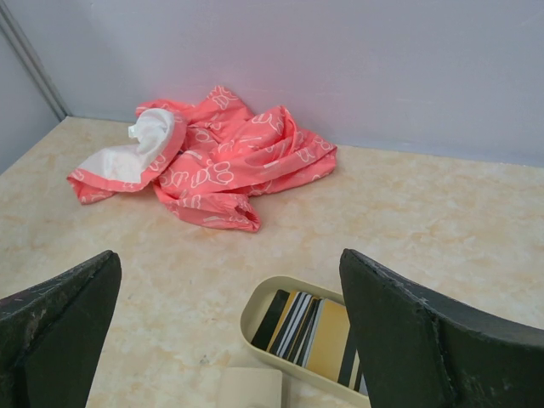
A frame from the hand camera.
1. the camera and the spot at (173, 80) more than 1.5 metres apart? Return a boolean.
False
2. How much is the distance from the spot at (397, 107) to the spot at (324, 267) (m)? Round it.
0.29 metres
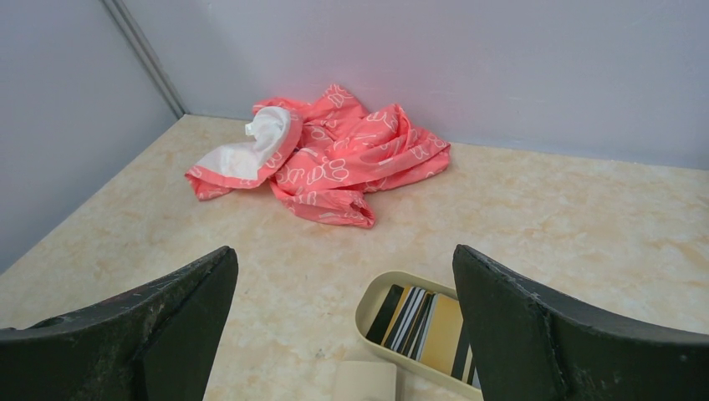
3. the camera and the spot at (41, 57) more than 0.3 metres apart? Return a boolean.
True
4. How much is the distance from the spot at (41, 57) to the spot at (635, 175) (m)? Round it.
1.09 metres
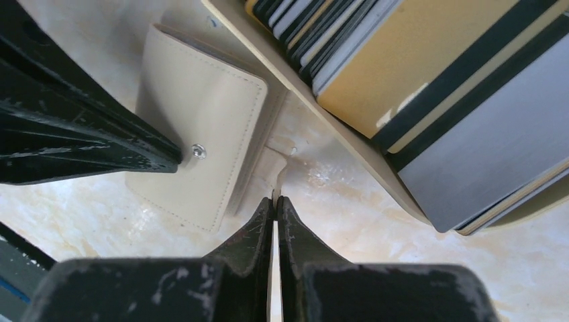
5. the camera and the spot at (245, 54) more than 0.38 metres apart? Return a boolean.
False
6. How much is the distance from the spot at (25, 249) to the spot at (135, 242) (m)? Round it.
0.13 metres
